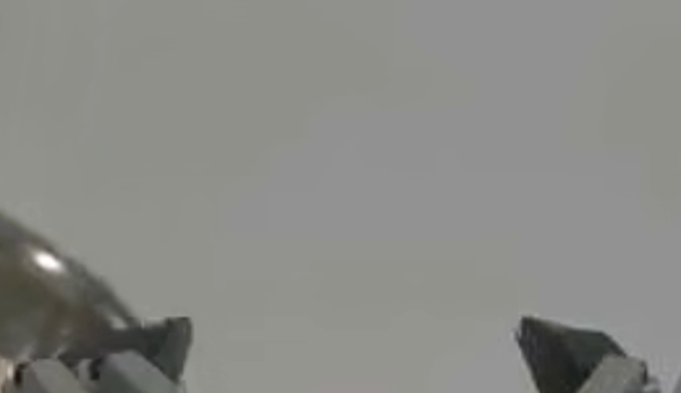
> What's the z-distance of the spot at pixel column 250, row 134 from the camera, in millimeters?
About 633mm.
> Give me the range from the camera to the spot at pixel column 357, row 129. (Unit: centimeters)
About 57.0cm.
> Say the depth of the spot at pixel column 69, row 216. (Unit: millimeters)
About 770mm.
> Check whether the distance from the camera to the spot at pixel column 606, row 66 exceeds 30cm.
Yes.
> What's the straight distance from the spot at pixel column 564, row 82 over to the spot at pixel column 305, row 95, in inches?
About 7.6in.
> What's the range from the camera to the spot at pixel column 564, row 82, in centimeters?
About 48.1cm.
